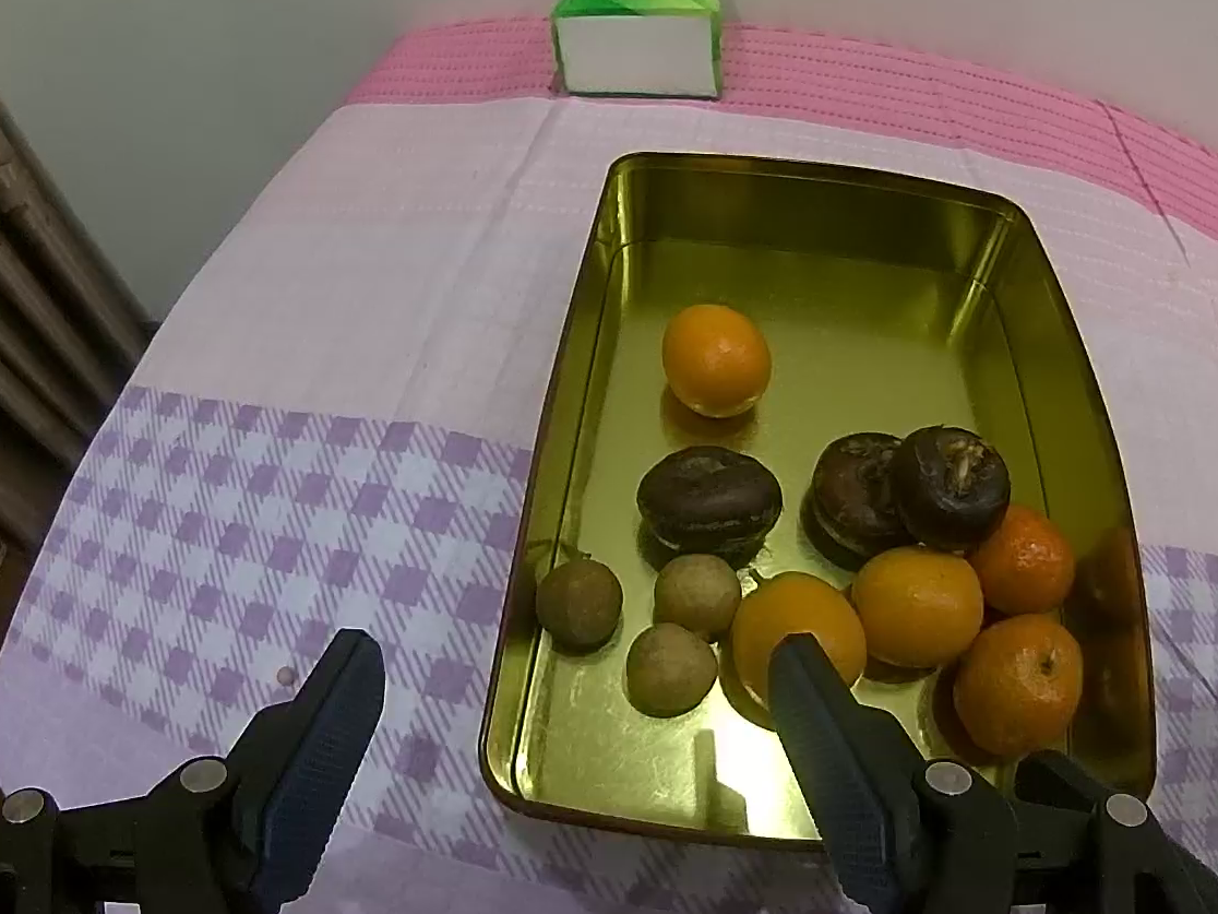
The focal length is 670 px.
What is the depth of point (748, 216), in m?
0.260
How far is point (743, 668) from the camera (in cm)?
16.7
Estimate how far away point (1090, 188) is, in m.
0.290
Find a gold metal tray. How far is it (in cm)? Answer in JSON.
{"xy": [906, 303], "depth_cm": 25.2}
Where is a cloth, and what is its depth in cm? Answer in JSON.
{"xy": [311, 455], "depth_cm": 24.3}
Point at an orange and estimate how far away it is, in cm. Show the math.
Location: (712, 352)
Edges: (716, 305), (716, 417)
Size in the image = 417 − 305 = 112 px
Real size ≈ 3.8 cm
Depth = focal length × real size ÷ size in the image = 670 × 3.8 ÷ 112 = 22.7 cm
